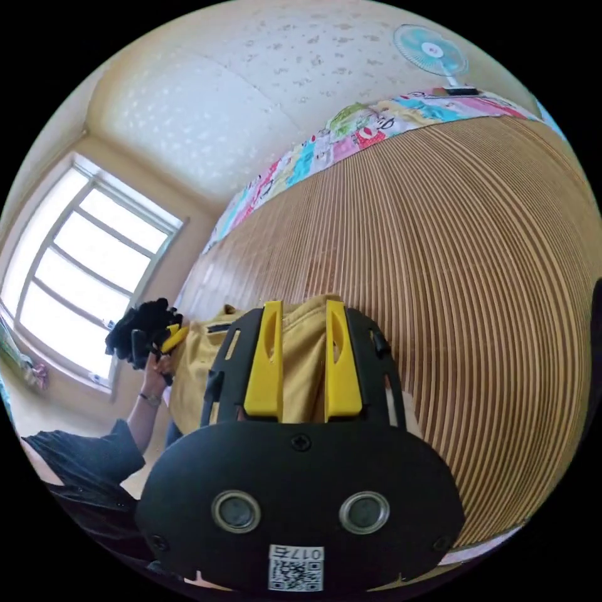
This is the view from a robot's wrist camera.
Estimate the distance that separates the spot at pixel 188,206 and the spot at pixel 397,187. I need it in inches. In the real scene, the spot at pixel 188,206 and the spot at pixel 397,187 are separated by 80.7 in, point to point.
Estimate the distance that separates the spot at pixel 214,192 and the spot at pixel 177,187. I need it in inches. In the real scene, the spot at pixel 214,192 and the spot at pixel 177,187 are separated by 18.0 in, point to point.
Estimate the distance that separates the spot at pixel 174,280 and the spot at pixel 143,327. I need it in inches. In the real scene, the spot at pixel 174,280 and the spot at pixel 143,327 are separated by 41.7 in, point to point.
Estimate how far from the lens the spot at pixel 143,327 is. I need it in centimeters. The spot at pixel 143,327 sits 59.1 cm from the camera.
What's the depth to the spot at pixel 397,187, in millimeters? The spot at pixel 397,187 sits 251 mm from the camera.
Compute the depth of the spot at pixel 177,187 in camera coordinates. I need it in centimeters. The spot at pixel 177,187 is at a depth of 135.1 cm.
